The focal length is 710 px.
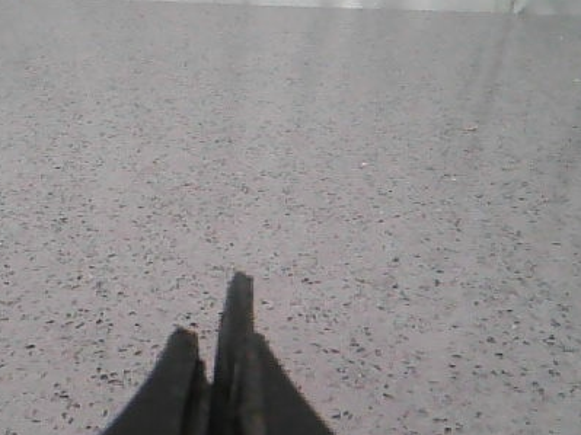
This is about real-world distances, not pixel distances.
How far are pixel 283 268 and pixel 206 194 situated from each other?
7.3cm

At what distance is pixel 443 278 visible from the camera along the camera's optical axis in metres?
0.278

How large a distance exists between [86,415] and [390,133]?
266 mm

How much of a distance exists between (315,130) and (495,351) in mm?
203

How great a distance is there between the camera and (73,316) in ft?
0.790

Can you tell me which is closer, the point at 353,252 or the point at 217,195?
the point at 353,252

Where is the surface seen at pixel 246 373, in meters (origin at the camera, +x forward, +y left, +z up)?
(0.095, 0.006, -0.021)

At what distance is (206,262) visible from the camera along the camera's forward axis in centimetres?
27.7

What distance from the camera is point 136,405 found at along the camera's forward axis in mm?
86

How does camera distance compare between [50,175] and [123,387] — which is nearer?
[123,387]

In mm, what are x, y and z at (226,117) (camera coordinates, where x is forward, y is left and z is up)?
(426, 38, 60)

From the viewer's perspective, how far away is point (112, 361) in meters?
0.221

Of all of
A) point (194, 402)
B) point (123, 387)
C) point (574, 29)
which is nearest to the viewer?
point (194, 402)

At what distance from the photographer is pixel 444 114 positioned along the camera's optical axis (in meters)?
0.448

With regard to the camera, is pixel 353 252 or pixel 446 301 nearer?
pixel 446 301

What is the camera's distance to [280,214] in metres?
0.317

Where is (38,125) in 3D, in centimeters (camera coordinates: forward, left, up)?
(39.9, 14.4, 5.3)

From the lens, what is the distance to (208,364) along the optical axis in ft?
0.711

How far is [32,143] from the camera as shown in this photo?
37.5cm

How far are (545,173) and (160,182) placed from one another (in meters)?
0.191

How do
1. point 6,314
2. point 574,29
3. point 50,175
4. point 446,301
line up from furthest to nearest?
point 574,29
point 50,175
point 446,301
point 6,314

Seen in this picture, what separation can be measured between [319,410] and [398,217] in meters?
0.132

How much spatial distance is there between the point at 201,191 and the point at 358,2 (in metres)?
0.458
